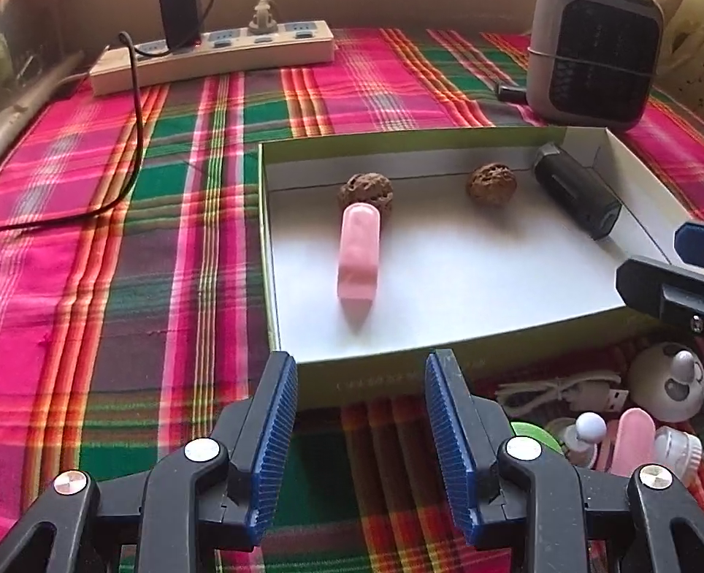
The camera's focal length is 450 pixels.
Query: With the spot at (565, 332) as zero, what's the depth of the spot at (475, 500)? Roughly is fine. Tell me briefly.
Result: Close to -0.09m.
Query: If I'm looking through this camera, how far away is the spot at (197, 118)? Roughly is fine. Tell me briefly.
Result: Roughly 0.33m.
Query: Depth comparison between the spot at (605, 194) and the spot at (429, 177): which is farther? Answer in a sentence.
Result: The spot at (429, 177) is further.
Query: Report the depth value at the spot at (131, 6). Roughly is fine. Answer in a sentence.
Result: The depth is 0.47m.
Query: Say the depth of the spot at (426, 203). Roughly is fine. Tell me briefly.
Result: Close to 0.26m.
